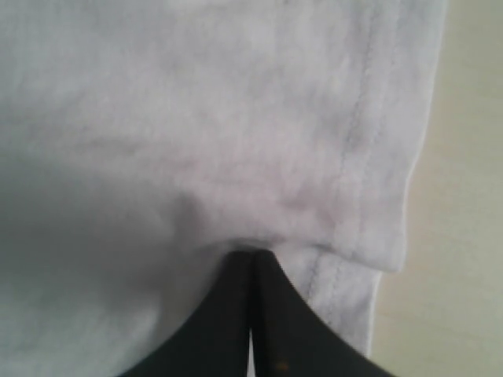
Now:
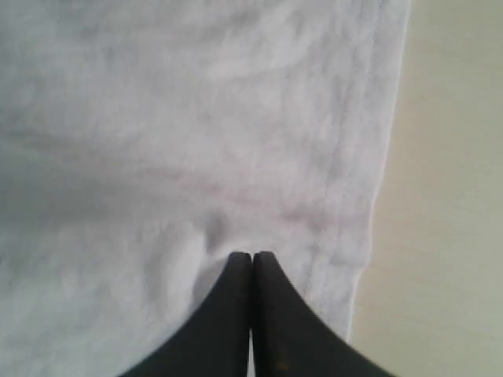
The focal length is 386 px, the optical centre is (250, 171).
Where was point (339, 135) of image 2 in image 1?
[360, 85]
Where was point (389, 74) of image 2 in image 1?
out of view
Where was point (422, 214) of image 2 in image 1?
[479, 195]
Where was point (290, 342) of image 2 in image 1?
on the gripper
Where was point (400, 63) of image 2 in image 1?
out of view
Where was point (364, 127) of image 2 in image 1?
[397, 73]
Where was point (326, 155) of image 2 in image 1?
[342, 115]
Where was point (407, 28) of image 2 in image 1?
out of view
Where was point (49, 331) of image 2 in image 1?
out of view
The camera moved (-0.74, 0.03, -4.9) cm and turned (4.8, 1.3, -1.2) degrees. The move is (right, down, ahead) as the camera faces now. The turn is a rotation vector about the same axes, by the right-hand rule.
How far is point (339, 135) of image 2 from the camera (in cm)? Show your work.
In image 1: (360, 85)
Lens distortion: small
Without the rotation = (360, 85) rotated by (-4.8, -1.3, 1.2) degrees = (350, 121)
Disparity in y = 121 - 135 = -14 px
Pixels from centre = 121 - 171 = -50 px
Depth = (focal length · move down - pixels from centre · move ahead) / disparity = (386 · 0.03 - (-50) · (-4.9)) / (-14) = (11.58 - 245) / (-14) = -233.42 / (-14) = 16.7 cm
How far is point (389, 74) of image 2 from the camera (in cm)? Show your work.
In image 1: out of view, so can't triangulate
Estimated depth ≈ 17.2 cm
